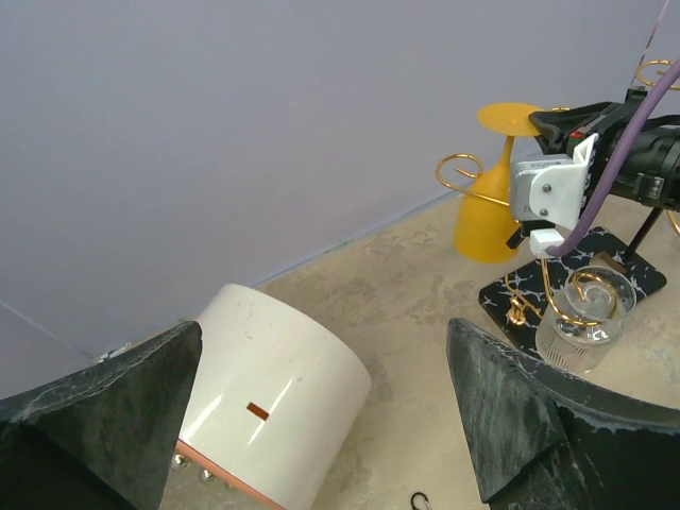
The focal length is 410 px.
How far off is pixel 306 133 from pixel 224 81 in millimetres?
143

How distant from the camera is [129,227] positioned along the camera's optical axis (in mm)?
599

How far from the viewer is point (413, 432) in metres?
0.585

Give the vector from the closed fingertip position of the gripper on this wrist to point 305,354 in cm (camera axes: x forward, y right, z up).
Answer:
(28.0, -3.3, -7.4)

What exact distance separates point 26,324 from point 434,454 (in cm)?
62.7

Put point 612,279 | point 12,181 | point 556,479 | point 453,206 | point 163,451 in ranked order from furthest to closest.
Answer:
point 453,206, point 12,181, point 612,279, point 163,451, point 556,479

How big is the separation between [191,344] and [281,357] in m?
0.291

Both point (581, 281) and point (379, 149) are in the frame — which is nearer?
point (581, 281)

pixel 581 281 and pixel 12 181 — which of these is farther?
pixel 12 181

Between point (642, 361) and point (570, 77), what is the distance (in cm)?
52.4

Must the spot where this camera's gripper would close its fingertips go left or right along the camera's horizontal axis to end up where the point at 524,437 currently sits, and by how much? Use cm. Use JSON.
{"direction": "right", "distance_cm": 4.6}

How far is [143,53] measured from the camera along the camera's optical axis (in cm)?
45.9

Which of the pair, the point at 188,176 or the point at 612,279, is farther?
the point at 188,176

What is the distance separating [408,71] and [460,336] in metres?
0.576

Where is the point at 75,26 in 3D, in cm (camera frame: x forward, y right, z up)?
(41.8, -27.6, 23.8)

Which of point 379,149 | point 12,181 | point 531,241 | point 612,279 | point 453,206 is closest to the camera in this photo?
point 531,241

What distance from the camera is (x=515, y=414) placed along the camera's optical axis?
0.091m

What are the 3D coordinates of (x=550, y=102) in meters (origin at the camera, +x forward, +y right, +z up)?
(0.798, 0.401, 0.304)

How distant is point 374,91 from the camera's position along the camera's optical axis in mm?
616

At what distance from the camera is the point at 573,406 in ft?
0.237

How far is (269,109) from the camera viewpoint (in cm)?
56.7

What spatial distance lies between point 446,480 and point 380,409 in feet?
0.418

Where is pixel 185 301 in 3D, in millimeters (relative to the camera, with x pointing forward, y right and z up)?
(751, -291, -78)

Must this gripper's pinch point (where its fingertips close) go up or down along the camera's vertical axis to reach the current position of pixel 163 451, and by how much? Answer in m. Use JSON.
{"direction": "down", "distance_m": 0.029}

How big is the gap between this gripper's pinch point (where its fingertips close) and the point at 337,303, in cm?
58.3

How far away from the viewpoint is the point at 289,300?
2.449ft

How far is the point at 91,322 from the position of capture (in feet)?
2.261
